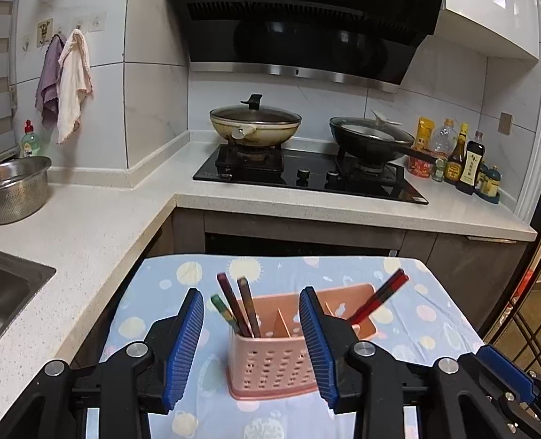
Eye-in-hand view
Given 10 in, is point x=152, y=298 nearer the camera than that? no
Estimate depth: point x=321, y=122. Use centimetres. Maybe 123.0 cm.
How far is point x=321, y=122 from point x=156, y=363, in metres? That's roughly 1.278 m.
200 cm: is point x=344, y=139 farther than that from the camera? no
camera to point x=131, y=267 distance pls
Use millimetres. 549 mm or so.
